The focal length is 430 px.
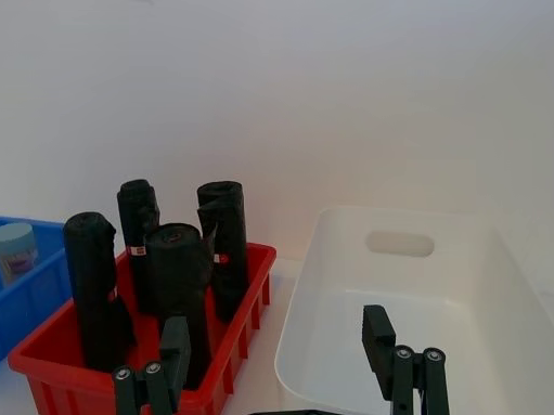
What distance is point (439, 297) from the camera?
0.517 metres

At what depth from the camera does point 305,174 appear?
569 mm

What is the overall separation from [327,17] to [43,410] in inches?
19.09

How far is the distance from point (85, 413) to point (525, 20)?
0.559 meters

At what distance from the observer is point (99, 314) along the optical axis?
38.5 cm

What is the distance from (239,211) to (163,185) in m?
0.239

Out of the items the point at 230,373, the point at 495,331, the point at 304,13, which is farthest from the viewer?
the point at 304,13

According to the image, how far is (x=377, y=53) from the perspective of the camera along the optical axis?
1.585 ft

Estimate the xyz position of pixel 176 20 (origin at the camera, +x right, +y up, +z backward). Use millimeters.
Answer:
(-127, 237, -525)

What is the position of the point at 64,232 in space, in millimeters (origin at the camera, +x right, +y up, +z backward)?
(-181, -21, -359)

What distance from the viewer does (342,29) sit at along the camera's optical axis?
1.582 feet

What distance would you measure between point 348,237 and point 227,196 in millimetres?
174

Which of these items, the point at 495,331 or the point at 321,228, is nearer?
the point at 495,331

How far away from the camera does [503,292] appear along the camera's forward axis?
417 mm

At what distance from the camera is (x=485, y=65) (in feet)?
1.510

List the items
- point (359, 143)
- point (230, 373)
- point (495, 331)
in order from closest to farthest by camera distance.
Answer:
point (230, 373), point (495, 331), point (359, 143)

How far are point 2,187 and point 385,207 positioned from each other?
2.088 feet

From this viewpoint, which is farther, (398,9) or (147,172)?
(147,172)

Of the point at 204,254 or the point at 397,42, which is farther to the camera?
the point at 397,42

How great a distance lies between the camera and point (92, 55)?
0.573 metres

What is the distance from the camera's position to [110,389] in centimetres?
32.2

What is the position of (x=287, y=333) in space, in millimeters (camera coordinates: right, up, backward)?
(8, -95, -328)

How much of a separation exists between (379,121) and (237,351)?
1.009ft
